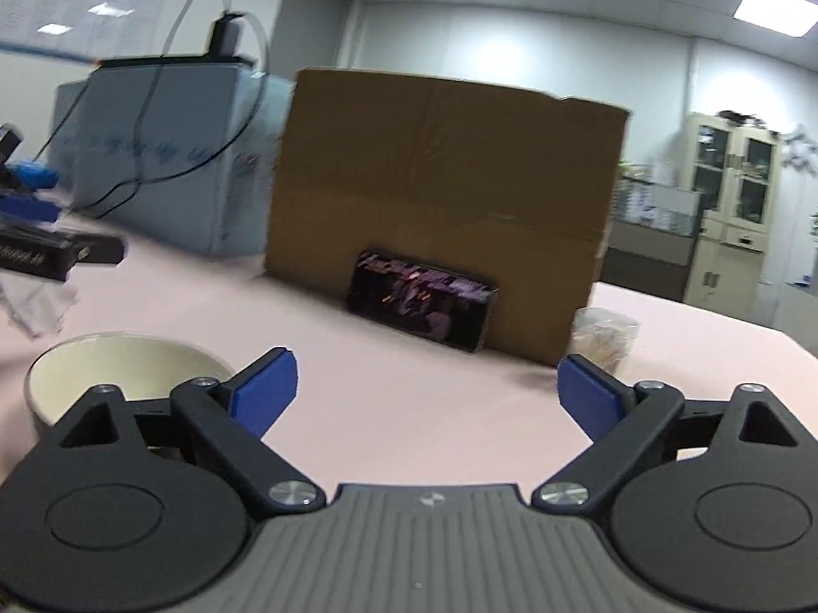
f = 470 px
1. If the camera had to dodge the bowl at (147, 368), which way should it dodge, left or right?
right
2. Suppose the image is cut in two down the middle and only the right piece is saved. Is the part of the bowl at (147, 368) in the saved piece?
no
